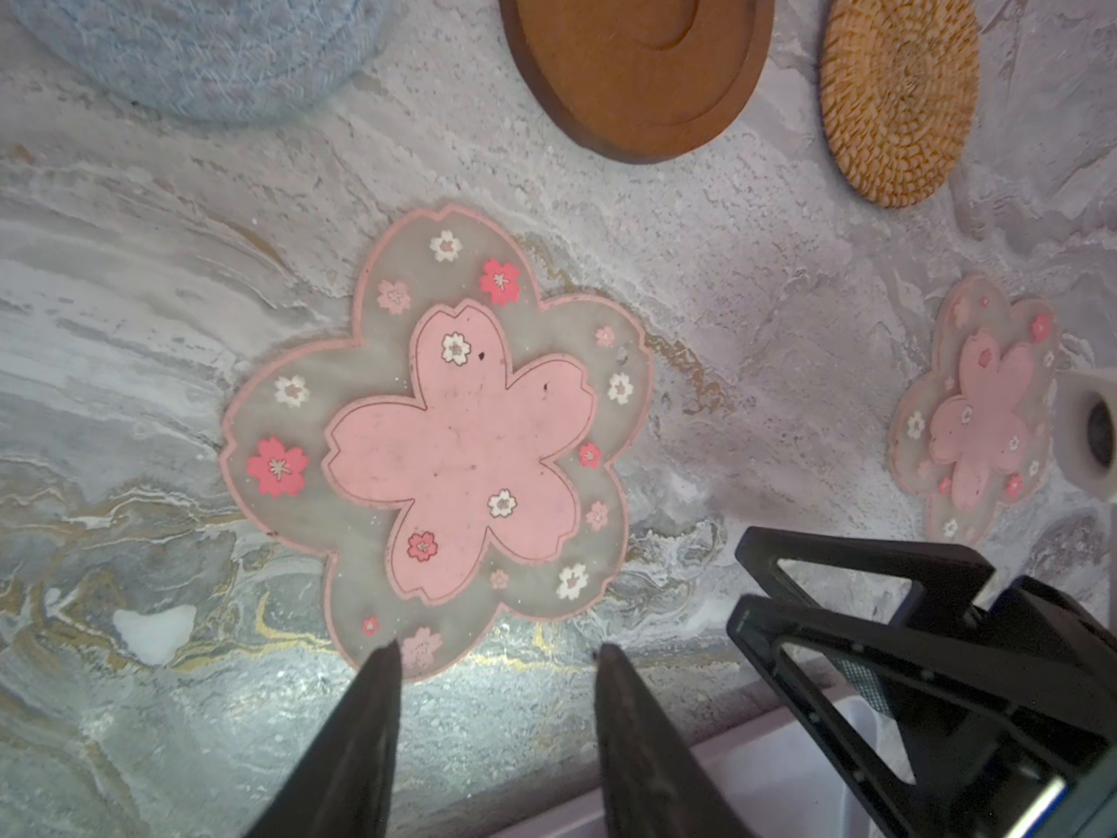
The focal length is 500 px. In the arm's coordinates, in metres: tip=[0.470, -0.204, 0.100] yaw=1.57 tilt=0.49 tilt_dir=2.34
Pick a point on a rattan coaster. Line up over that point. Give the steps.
Rattan coaster: at (899, 43)
Going straight down, the gripper lands at: (404, 513)
Offset right in the image ≈ 0.223 m
Offset up in the image ≈ 0.176 m
Image right, in the arm's axes = (cos(yaw), sin(yaw)) = (cos(1.57), sin(1.57)) = (0.001, 1.000)
Image up, in the arm's axes = (-sin(yaw), cos(yaw)) = (-1.000, 0.001)
Move = offset right × image right + offset up × image up = 0.223 × (0.001, 1.000) + 0.176 × (-1.000, 0.001) = (-0.176, 0.223) m
New position = tip + move = (0.470, -0.204) + (-0.176, 0.223) = (0.294, 0.019) m
Distance to move = √((-0.176)² + 0.223²) = 0.284 m
Already lined up (within 0.02 m)? 0.284 ≥ 0.02, so no
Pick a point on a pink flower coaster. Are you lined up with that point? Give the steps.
Pink flower coaster: at (423, 449)
Going straight down, the gripper lands at: (404, 513)
Offset right in the image ≈ 0.007 m
Offset up in the image ≈ 0.021 m
Image right, in the arm's axes = (cos(yaw), sin(yaw)) = (cos(1.57), sin(1.57)) = (0.001, 1.000)
Image up, in the arm's axes = (-sin(yaw), cos(yaw)) = (-1.000, 0.001)
Move = offset right × image right + offset up × image up = 0.007 × (0.001, 1.000) + 0.021 × (-1.000, 0.001) = (-0.021, 0.007) m
New position = tip + move = (0.470, -0.204) + (-0.021, 0.007) = (0.449, -0.197) m
Distance to move = √((-0.021)² + 0.007²) = 0.022 m
Lined up (within 0.02 m)? 0.022 ≥ 0.02, so no
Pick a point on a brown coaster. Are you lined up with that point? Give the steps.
Brown coaster: at (639, 35)
Going straight down, the gripper lands at: (404, 513)
Offset right in the image ≈ 0.084 m
Offset up in the image ≈ 0.155 m
Image right, in the arm's axes = (cos(yaw), sin(yaw)) = (cos(1.57), sin(1.57)) = (0.001, 1.000)
Image up, in the arm's axes = (-sin(yaw), cos(yaw)) = (-1.000, 0.001)
Move = offset right × image right + offset up × image up = 0.084 × (0.001, 1.000) + 0.155 × (-1.000, 0.001) = (-0.155, 0.084) m
New position = tip + move = (0.470, -0.204) + (-0.155, 0.084) = (0.315, -0.120) m
Distance to move = √((-0.155)² + 0.084²) = 0.176 m
Lined up (within 0.02 m)? 0.176 ≥ 0.02, so no
